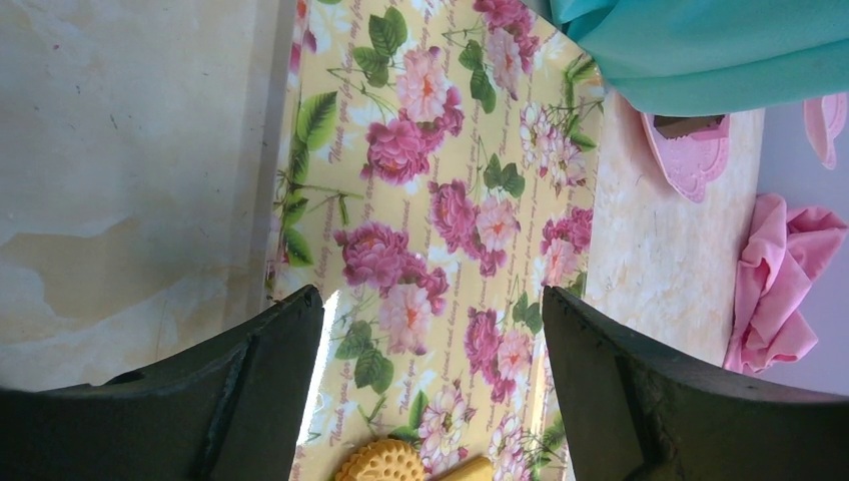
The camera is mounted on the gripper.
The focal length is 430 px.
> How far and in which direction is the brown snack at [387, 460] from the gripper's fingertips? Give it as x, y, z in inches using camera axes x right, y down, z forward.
[-0.7, 3.0, 1.4]
